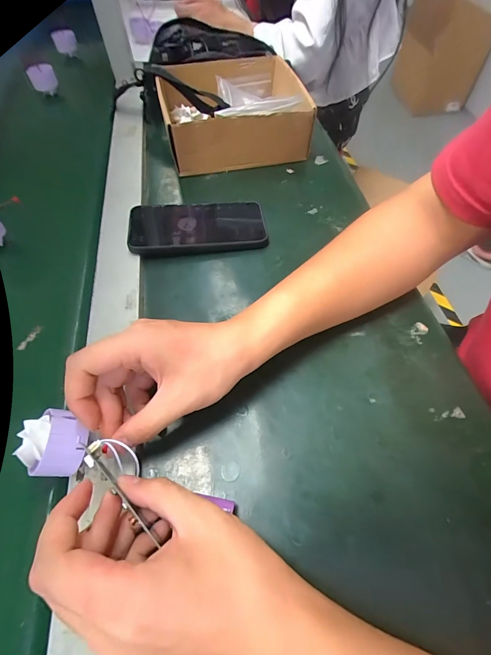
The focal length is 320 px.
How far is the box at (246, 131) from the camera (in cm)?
49.5
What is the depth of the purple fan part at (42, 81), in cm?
59.2
